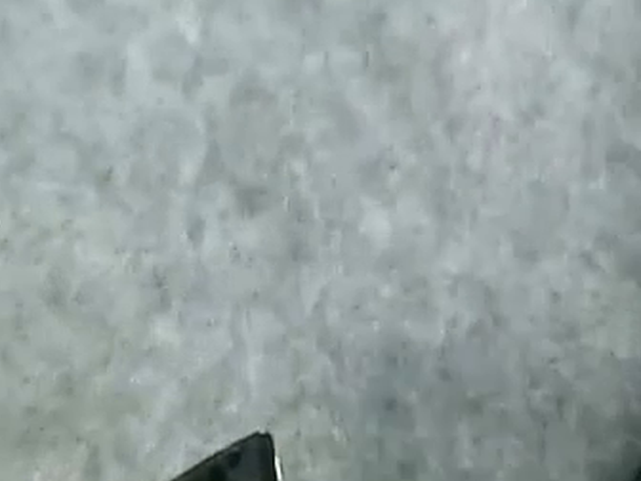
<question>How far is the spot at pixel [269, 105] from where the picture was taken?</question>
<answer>About 6.3 in.</answer>
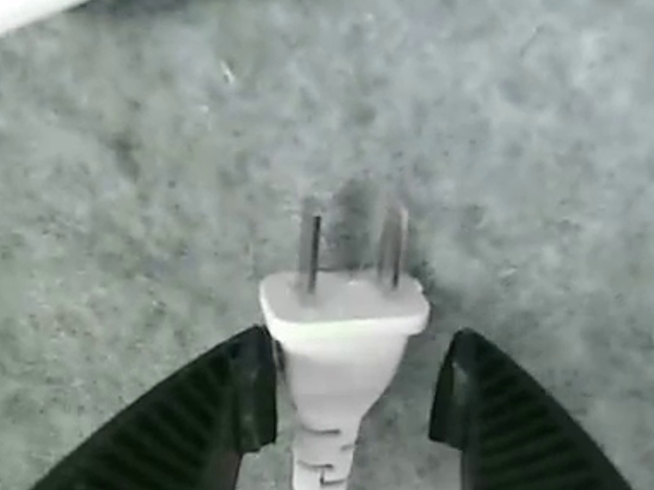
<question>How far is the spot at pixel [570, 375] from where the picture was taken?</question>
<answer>About 5.1 in.</answer>
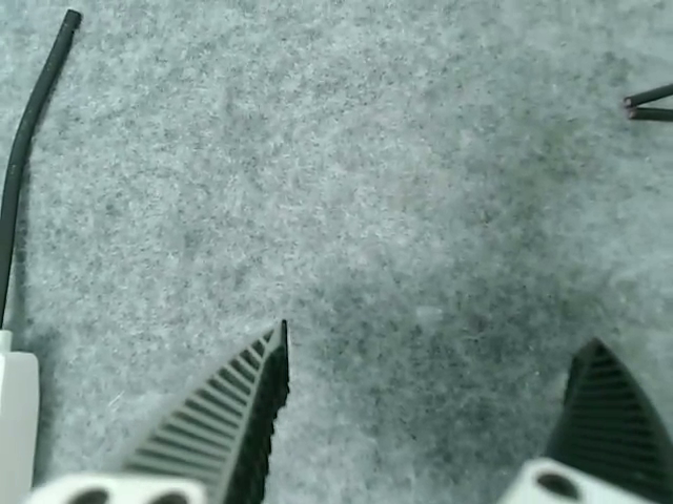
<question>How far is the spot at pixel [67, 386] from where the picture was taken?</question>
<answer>About 6.4 in.</answer>
